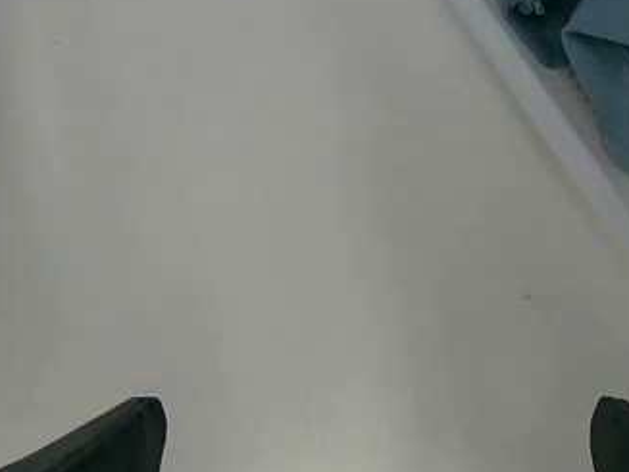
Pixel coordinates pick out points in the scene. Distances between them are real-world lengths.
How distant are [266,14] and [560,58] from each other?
0.683ft

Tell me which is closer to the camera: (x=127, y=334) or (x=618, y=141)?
(x=618, y=141)

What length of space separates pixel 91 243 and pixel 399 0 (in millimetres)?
271

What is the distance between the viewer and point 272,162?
20.54 inches

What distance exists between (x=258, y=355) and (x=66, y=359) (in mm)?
145

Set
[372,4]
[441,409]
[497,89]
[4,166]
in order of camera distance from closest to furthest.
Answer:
[441,409] < [497,89] < [372,4] < [4,166]

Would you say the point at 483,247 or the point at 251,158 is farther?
the point at 251,158

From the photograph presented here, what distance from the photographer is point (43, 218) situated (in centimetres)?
57.0

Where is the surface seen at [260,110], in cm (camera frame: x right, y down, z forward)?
(-3.6, -8.4, 53.3)

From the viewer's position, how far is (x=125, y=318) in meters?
0.530

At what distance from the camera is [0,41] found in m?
0.619

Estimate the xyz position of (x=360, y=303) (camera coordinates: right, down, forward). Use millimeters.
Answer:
(30, 43, 479)

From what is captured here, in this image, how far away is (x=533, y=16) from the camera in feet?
1.461

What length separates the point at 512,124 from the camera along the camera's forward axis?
47.5 centimetres

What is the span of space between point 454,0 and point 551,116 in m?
0.081

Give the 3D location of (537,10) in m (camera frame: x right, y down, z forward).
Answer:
(0.127, -0.127, 0.431)

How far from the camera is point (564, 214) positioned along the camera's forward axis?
45.2cm

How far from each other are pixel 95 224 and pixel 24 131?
99 mm

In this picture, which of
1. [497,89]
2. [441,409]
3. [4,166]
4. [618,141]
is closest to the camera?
[618,141]

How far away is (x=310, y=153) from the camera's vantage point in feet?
1.686

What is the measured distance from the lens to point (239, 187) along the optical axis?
0.525 m

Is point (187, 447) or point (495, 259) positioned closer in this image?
point (495, 259)

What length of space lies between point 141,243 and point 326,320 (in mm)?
147
